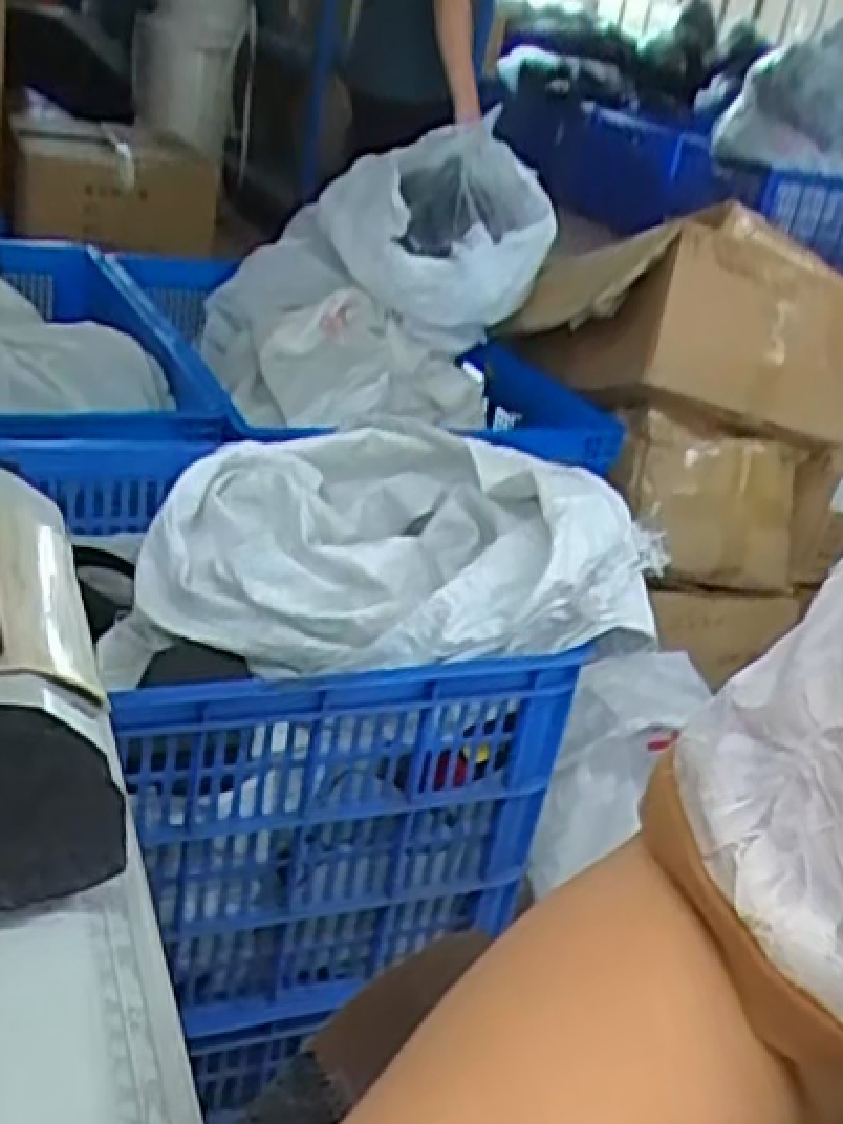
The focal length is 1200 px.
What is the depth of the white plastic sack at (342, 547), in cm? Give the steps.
Edges: (98, 641), (648, 593)
Actual span ≈ 42.6 cm
Apparent span = √((648 − 98)² + (641 − 593)²) = 552 px
Depth = focal length × actual span ÷ apparent span = 1200 × 42.6 ÷ 552 = 92.6 cm
